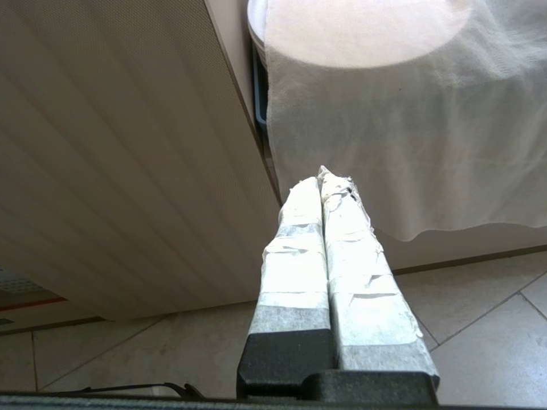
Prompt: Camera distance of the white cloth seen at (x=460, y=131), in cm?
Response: 37.8 centimeters.

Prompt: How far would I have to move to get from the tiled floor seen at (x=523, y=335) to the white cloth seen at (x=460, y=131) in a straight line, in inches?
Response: 17.4 inches.

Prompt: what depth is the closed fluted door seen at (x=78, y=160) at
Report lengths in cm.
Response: 37.0 centimeters.

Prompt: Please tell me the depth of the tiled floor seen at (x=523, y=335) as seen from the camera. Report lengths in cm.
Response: 60.2 centimeters.

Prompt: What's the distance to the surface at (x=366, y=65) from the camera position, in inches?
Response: 13.2 inches.

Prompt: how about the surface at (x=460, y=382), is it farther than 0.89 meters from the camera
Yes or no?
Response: No.

